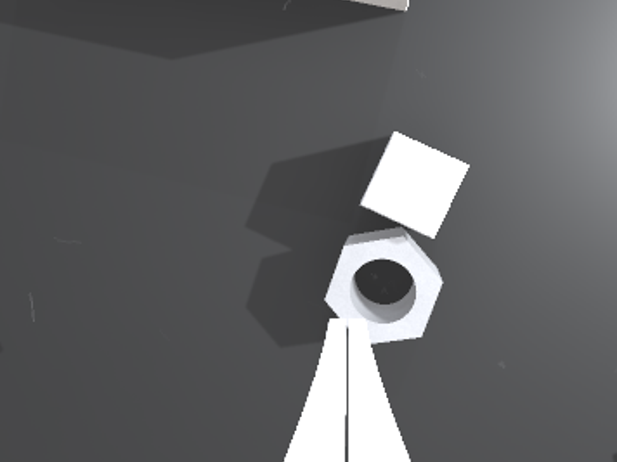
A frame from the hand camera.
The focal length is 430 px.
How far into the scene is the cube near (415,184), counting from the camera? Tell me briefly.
0.142m or so.
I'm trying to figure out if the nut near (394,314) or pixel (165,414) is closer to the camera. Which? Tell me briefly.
The nut near (394,314) is nearer.
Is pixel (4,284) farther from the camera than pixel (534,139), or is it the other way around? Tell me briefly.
pixel (4,284)
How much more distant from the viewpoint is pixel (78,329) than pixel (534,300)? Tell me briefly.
Estimated 0.043m.
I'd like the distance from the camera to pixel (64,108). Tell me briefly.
I'd estimate 0.193m.
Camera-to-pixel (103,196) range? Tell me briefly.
Depth: 0.197m.
